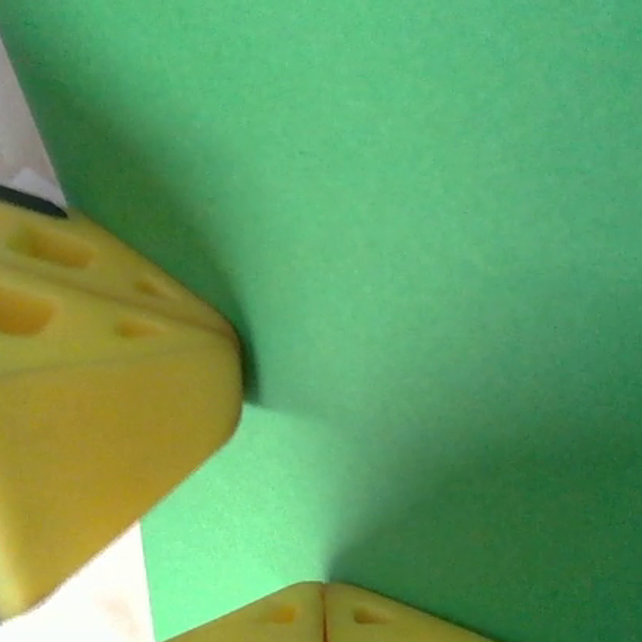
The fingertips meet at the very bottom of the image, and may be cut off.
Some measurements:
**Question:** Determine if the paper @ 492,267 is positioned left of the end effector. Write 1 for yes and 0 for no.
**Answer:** 0

